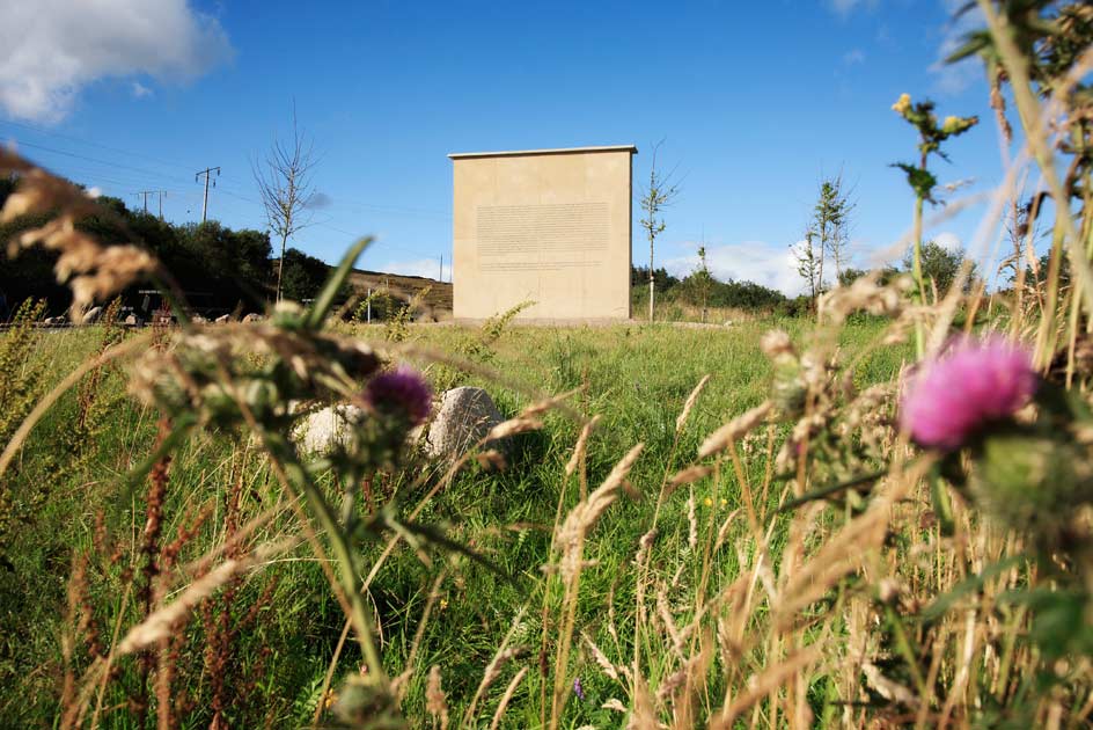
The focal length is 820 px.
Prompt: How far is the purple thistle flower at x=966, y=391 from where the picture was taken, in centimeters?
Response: 23.8 centimeters

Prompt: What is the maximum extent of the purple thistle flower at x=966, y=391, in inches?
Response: 1.7 inches

